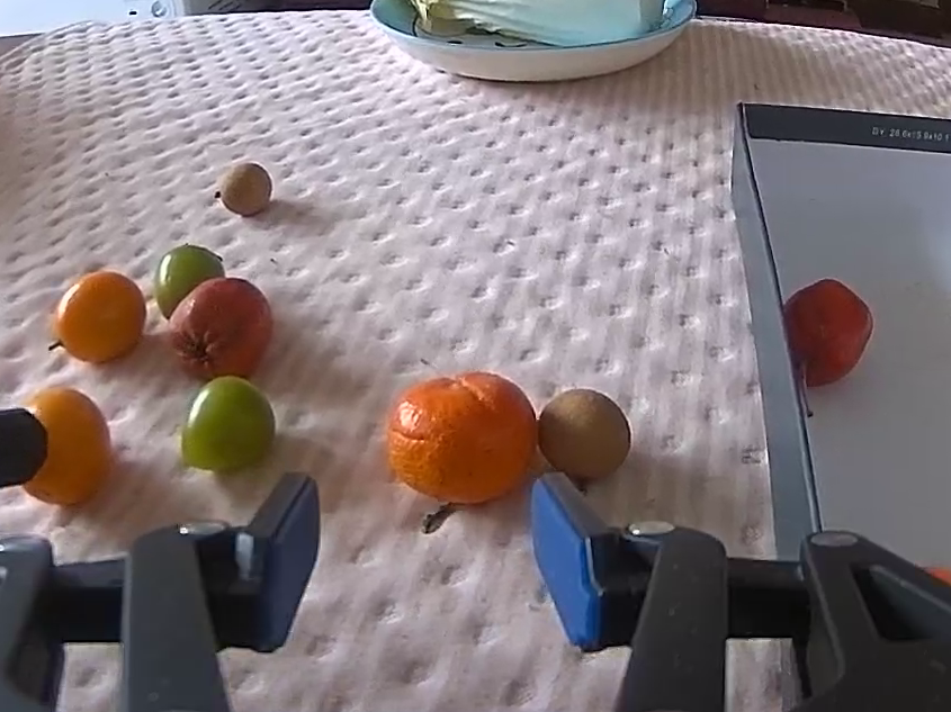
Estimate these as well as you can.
Measured from the camera, the closer of the small tan fruit located at <582, 432> and the small red fruit located at <220, 331> is the small tan fruit.
The small tan fruit located at <582, 432> measures 2.5 centimetres across.
Taking depth into account, the small red fruit located at <220, 331> and the small tan fruit located at <582, 432> are 11.9 centimetres apart.
